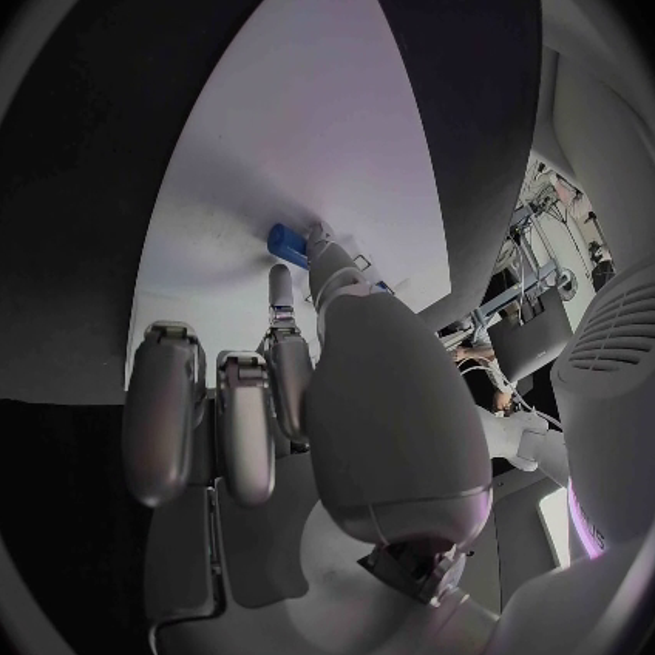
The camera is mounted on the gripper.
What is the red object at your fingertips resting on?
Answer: The object at your fingertips is blue, not red, and it is by the pale white surface.
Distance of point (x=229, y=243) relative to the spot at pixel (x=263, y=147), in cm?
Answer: The distance is about 4.9 cm.
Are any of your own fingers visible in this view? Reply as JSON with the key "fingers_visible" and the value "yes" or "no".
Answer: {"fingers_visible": "yes"}
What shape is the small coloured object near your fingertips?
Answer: Roughly cylindrical
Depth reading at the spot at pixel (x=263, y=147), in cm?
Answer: That's 7.3 cm.
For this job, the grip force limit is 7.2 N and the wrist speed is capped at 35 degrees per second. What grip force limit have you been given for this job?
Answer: The grip force limit is 7.2 N.
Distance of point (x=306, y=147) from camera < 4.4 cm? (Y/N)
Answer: N
